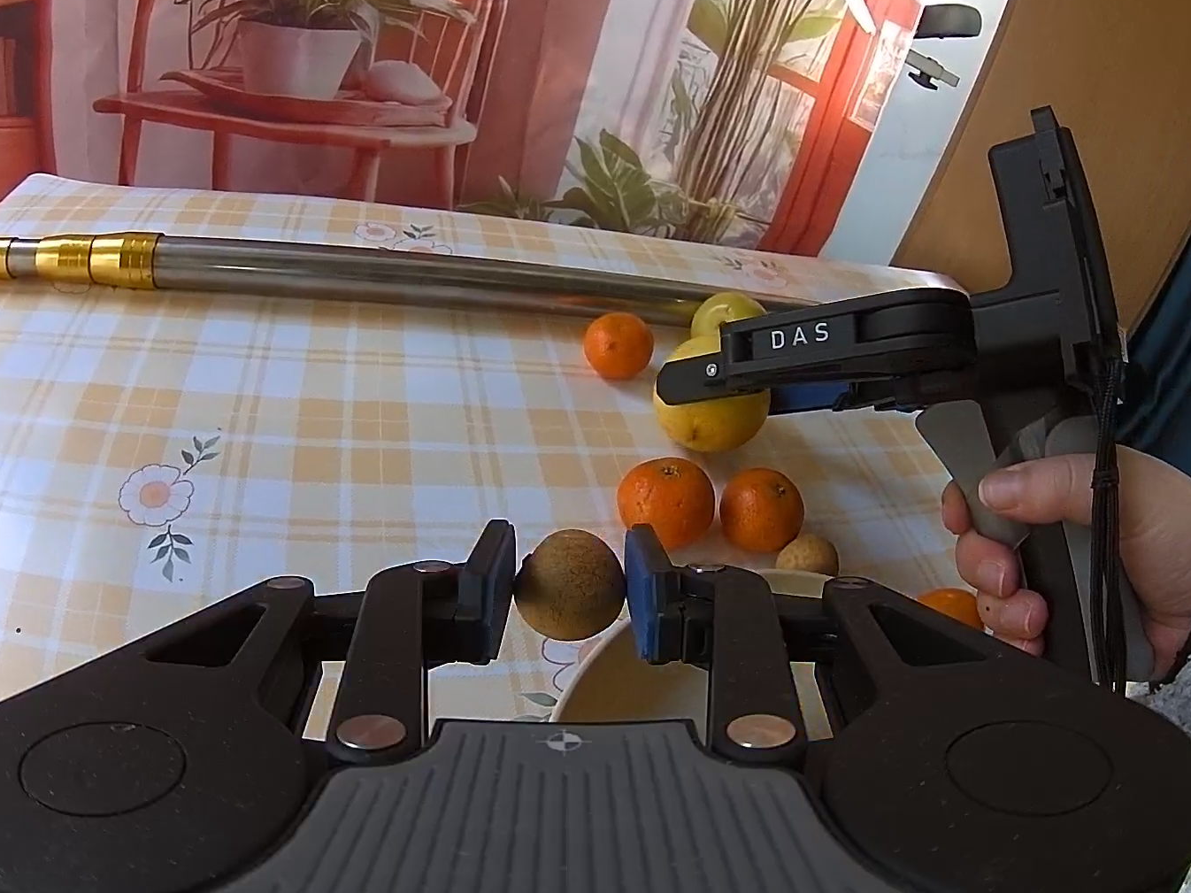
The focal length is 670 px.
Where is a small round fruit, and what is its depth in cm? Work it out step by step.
Location: (570, 590)
Edges: (532, 629), (609, 548)
Size in the image = √((609 − 532)² + (629 − 548)²) = 112 px
True size ≈ 2.3 cm
Depth = focal length × true size / size in the image = 670 × 2.3 / 112 = 13.8 cm
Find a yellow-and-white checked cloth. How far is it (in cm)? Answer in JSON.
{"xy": [88, 466], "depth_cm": 21.6}
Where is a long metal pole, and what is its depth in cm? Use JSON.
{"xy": [113, 258], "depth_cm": 28.7}
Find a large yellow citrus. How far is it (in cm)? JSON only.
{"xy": [708, 426], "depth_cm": 29.6}
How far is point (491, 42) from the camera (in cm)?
65.4
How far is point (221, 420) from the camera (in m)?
0.257
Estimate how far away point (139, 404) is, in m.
0.248
